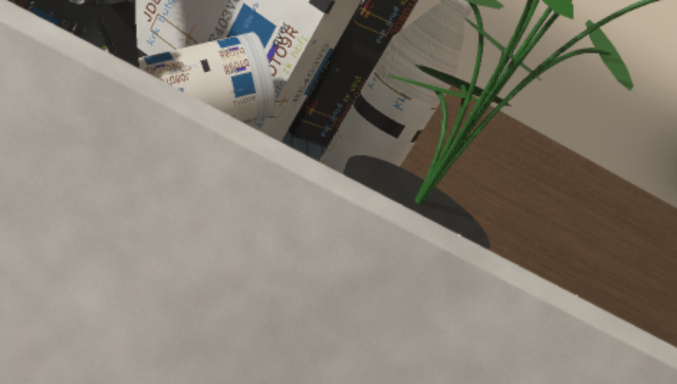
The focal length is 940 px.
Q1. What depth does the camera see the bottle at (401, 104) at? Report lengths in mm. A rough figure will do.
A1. 946 millimetres

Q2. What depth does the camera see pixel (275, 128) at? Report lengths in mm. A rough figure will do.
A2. 848 millimetres

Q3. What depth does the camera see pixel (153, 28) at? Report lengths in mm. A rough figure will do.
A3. 859 millimetres

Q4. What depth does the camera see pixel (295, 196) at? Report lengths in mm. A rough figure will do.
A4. 290 millimetres

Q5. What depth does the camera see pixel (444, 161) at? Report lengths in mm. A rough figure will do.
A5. 750 millimetres

